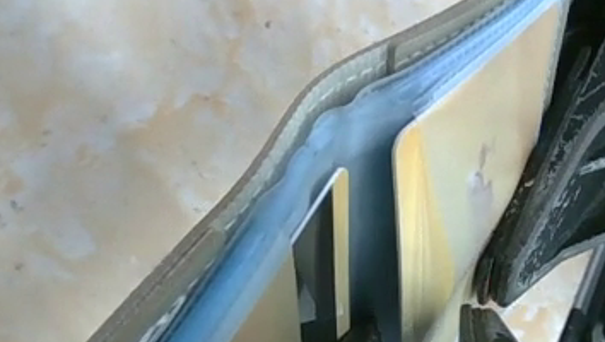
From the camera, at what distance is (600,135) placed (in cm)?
17.0

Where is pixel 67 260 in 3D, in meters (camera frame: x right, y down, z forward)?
(-0.077, 0.030, 0.260)

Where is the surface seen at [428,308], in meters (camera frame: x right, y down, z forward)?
(0.024, 0.026, 0.138)

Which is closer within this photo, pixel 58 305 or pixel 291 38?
pixel 58 305

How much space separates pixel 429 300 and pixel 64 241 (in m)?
0.160

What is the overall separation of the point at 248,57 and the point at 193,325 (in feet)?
0.840

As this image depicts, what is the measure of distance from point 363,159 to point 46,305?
174 millimetres

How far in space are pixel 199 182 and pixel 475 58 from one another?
197 mm

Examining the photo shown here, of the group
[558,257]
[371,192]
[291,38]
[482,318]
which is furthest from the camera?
[291,38]

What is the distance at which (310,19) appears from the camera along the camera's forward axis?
0.372 meters

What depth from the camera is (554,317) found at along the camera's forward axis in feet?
1.498

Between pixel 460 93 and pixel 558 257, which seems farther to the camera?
pixel 558 257

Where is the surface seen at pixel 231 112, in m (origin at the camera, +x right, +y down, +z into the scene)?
(-0.028, -0.024, 0.323)

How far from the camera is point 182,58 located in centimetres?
31.3

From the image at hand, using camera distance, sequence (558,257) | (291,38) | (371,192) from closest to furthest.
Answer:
(371,192), (558,257), (291,38)

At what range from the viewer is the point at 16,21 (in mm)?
272

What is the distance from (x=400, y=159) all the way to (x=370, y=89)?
0.039 ft

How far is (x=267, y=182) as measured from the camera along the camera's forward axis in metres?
0.101

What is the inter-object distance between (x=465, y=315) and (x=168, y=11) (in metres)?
0.211

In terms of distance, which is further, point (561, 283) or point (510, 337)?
point (561, 283)

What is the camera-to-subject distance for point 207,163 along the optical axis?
30.8 centimetres

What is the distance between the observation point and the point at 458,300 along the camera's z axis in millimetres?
151

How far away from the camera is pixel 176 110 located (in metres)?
0.305
